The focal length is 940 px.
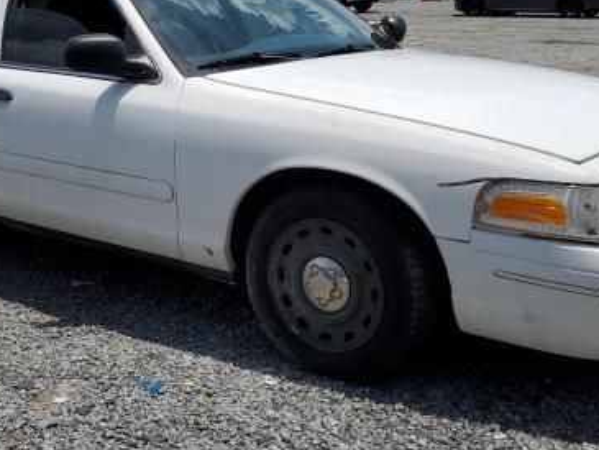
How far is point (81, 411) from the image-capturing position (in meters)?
3.33

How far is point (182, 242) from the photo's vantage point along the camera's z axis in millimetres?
3756

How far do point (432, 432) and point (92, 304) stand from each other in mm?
1848

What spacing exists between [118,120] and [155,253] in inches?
22.3

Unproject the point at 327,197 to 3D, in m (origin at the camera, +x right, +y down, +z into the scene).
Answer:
(0.10, -0.10, 3.33)

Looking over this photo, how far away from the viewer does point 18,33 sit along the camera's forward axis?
4338 millimetres

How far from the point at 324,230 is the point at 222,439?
31.9 inches

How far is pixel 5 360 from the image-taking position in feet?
12.3

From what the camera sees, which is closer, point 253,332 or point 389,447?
point 389,447

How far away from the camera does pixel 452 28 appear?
866 inches

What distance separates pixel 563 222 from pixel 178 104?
1532mm

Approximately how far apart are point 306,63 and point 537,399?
64.0 inches

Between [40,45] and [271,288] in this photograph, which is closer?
[271,288]

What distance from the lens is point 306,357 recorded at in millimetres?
3542

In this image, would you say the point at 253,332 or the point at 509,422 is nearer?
the point at 509,422

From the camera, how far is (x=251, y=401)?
11.1 ft

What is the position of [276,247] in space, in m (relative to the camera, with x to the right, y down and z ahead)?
(-0.09, 0.08, 3.51)

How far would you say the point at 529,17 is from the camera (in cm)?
2643

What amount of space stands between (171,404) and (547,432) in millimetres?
1285

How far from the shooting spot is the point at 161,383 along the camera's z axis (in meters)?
3.52

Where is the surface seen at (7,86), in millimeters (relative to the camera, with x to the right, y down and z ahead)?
(-1322, -627, 4210)
